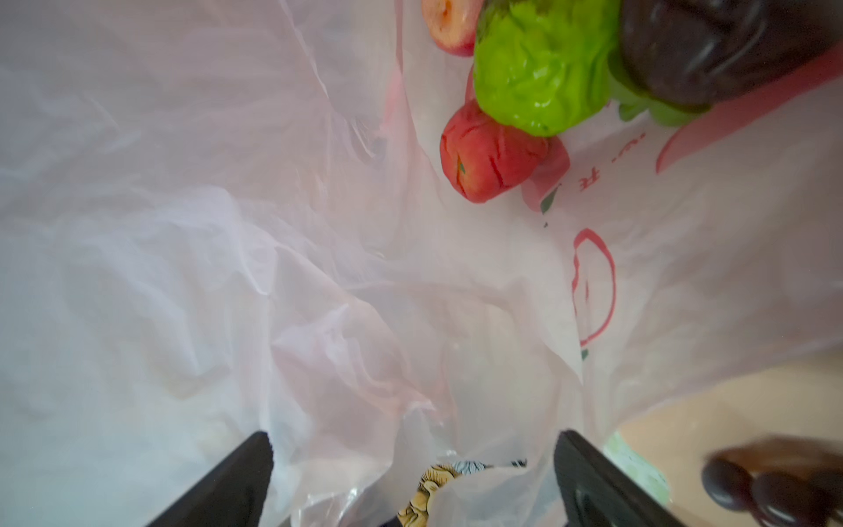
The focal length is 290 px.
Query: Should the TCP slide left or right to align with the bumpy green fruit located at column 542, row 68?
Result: right
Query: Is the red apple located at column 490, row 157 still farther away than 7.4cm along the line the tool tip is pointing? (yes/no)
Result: yes
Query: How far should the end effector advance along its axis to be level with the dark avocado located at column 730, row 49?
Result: roughly 3.9cm
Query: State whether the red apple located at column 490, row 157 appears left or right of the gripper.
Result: right
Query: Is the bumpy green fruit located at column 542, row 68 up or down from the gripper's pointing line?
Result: up
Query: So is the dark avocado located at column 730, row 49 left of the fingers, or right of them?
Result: right
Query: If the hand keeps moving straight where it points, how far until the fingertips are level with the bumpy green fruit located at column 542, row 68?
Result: roughly 9.1cm
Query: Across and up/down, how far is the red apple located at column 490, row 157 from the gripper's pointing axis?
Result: right by 5.4cm and up by 6.7cm
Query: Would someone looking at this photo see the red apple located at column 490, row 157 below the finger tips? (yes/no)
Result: no
